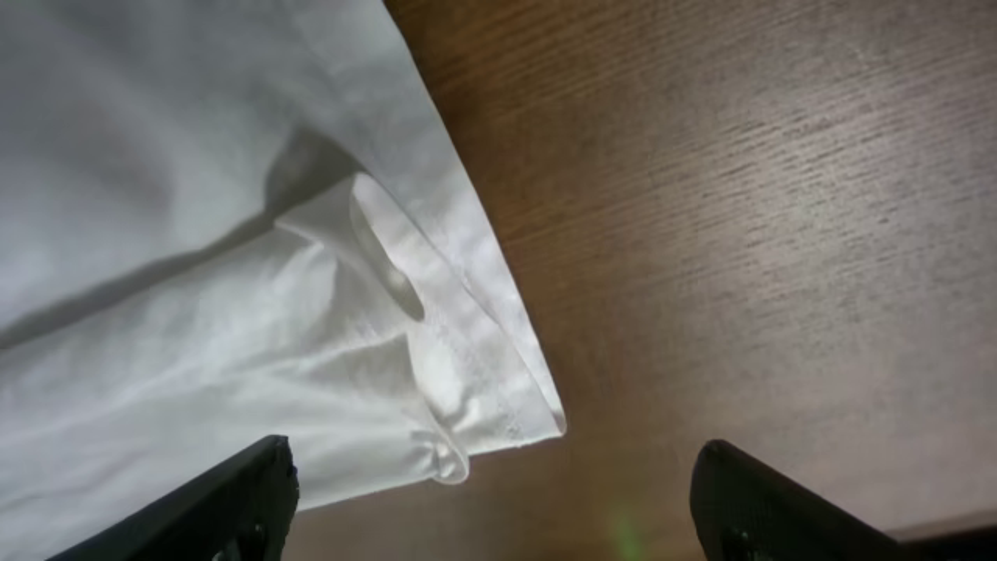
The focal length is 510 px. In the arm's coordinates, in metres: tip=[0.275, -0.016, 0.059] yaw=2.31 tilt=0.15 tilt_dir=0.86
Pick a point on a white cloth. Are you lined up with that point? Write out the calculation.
White cloth: at (209, 329)
Going straight down, the gripper lands at: (490, 267)
Offset right in the picture ≈ -0.093 m
Offset up in the picture ≈ -0.025 m
Picture right, in the arm's axes = (cos(yaw), sin(yaw)) = (cos(2.31), sin(2.31)) = (-0.674, 0.739)
Picture up, in the arm's axes = (-sin(yaw), cos(yaw)) = (-0.739, -0.674)
Move = offset right * picture right + offset up * picture up = -0.093 * (-0.674, 0.739) + (-0.025) * (-0.739, -0.674) = (0.081, -0.052) m
New position = tip + move = (0.275, -0.016) + (0.081, -0.052) = (0.356, -0.068) m
Distance to move = sqrt(0.081^2 + (-0.052)^2) = 0.096 m
Lined up (within 0.02 m)? 0.096 >= 0.02, so no
